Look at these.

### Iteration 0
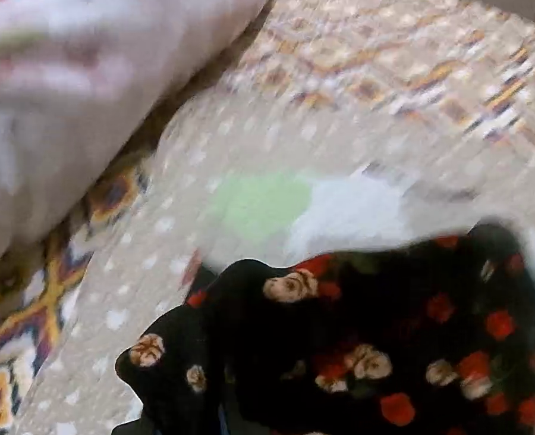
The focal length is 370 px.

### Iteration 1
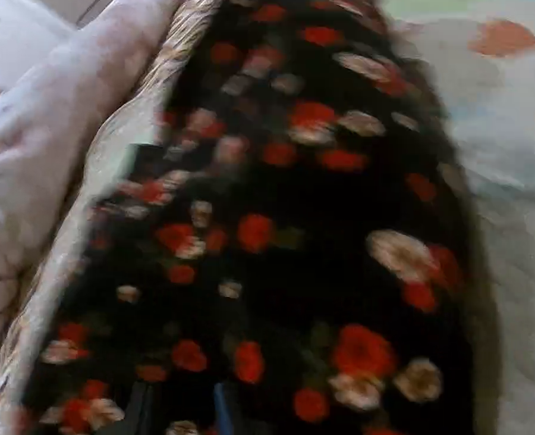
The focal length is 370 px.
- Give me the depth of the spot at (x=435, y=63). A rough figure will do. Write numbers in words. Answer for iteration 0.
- Fifty-four centimetres
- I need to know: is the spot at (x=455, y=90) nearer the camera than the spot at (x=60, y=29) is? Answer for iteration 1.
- Yes
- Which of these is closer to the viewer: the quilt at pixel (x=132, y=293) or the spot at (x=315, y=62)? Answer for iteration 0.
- The quilt at pixel (x=132, y=293)
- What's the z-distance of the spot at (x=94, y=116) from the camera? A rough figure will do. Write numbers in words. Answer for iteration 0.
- Twenty-nine centimetres
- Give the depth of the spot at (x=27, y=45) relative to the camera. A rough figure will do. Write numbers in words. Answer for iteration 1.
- One hundred fifty-five centimetres
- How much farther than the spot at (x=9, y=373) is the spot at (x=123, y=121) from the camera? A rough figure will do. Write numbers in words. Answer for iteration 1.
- Twenty-two centimetres
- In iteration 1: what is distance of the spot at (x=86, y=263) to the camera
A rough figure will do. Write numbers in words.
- Sixteen centimetres
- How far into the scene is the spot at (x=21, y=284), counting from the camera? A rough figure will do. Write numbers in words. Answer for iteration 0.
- Twenty-nine centimetres
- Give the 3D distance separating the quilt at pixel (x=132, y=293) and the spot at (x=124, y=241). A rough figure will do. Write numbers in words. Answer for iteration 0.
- Six centimetres
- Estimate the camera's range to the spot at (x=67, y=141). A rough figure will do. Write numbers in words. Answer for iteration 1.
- Fifty-five centimetres
